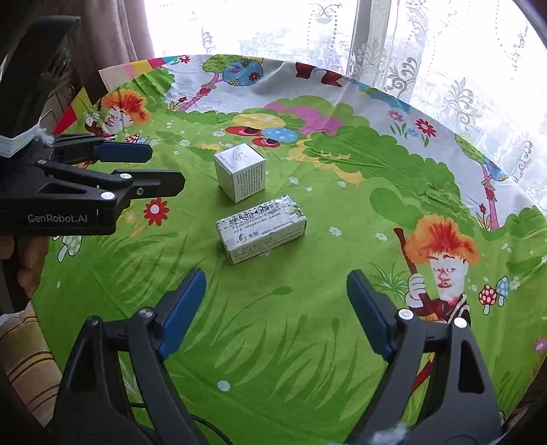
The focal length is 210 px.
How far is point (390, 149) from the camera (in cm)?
27.7
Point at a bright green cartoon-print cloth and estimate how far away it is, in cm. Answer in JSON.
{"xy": [276, 360], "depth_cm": 13.2}
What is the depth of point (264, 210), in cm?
18.4
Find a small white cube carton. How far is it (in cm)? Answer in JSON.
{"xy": [240, 166], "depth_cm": 19.4}
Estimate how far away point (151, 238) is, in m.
0.19
